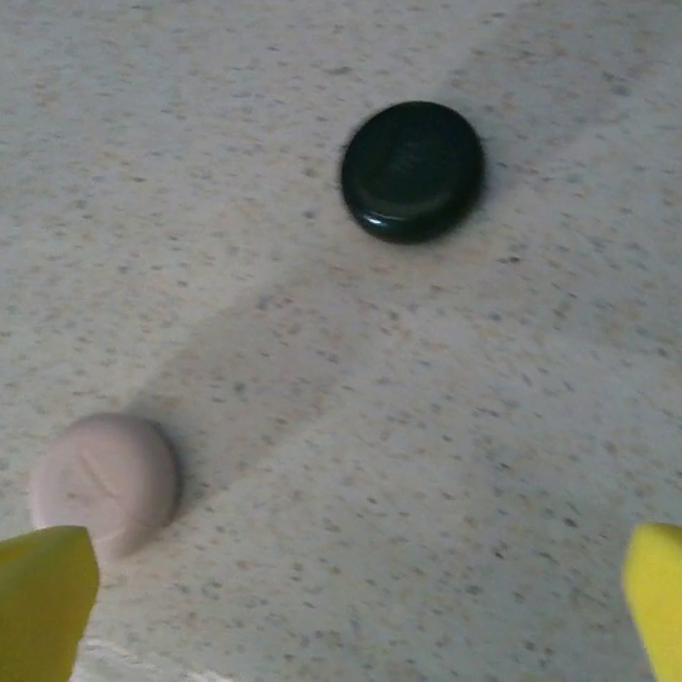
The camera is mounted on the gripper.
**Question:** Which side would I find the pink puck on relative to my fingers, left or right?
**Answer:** left

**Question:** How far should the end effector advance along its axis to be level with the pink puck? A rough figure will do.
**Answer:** around 3 in

